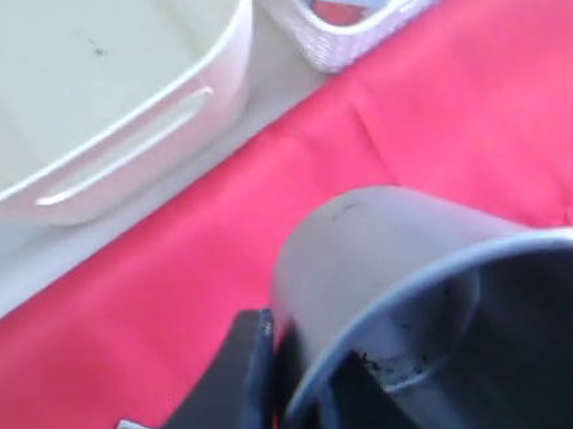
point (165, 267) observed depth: 34cm
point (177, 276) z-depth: 34cm
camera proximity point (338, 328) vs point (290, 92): point (338, 328)
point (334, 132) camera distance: 35cm
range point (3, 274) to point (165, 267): 9cm
